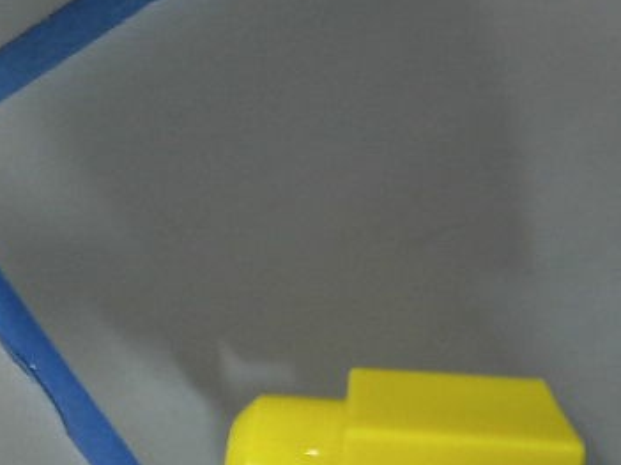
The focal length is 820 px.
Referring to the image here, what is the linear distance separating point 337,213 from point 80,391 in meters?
0.074

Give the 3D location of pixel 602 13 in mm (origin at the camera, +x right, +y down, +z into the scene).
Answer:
(67, -50, 185)

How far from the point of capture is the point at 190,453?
0.199 m

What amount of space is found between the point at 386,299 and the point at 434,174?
0.032 m

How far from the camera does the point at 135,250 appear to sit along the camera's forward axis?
192 mm

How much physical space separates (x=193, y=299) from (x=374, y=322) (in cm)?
4.3

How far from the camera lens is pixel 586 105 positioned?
7.42 inches

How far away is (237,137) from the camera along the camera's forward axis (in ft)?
0.617

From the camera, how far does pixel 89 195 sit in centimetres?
19.0

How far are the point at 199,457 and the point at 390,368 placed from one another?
0.051m

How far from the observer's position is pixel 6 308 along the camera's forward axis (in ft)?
0.636

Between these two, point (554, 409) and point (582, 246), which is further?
point (582, 246)

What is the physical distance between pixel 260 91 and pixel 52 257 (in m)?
0.062

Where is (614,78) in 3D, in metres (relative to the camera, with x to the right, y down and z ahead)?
(0.070, -0.036, 0.188)

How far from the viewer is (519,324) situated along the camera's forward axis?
19.8 centimetres

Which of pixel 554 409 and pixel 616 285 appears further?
pixel 616 285

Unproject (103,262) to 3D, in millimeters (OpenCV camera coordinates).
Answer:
(-48, 7, 192)

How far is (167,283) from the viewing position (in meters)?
0.193

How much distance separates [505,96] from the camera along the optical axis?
188 millimetres

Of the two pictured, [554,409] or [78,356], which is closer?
[554,409]
